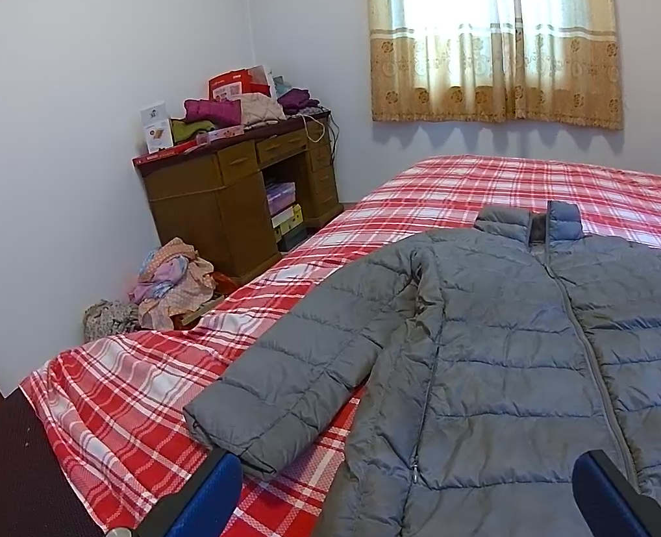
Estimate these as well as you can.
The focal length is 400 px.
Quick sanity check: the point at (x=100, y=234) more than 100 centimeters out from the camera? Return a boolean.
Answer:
true
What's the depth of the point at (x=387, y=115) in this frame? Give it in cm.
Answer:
It's roughly 245.9 centimeters from the lens.
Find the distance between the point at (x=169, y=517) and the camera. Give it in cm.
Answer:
It's roughly 7.6 centimeters from the lens.
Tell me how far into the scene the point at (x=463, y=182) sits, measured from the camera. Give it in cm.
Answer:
It's about 117.5 centimeters away.
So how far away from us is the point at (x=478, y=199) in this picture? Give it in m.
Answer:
I'd estimate 0.997 meters.
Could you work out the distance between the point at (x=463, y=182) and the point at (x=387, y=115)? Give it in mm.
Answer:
That's roughly 1477 millimeters.
